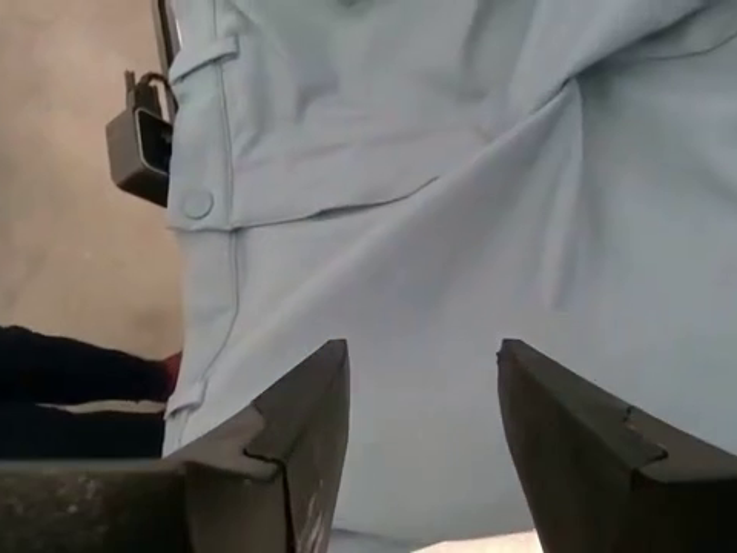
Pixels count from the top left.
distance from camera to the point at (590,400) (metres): 0.07
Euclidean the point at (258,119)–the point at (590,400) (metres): 0.29
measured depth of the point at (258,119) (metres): 0.32
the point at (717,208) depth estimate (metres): 0.21
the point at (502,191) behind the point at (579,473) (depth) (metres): 0.18
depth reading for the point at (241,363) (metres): 0.29
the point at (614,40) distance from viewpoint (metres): 0.24
